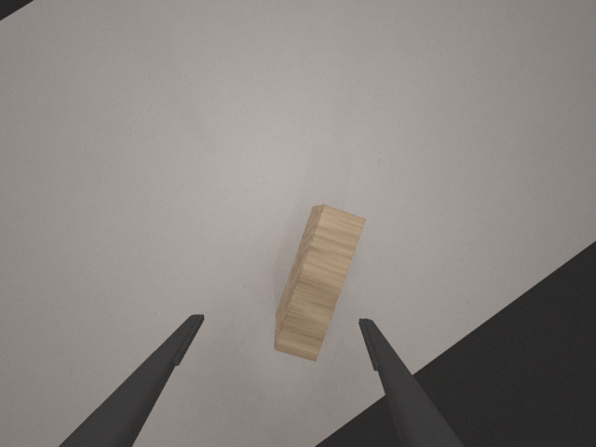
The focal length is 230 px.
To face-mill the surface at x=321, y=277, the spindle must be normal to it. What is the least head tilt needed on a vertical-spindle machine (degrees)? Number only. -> 0
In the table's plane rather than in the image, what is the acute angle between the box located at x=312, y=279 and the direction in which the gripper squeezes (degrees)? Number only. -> 72
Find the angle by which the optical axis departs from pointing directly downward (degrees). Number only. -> 5
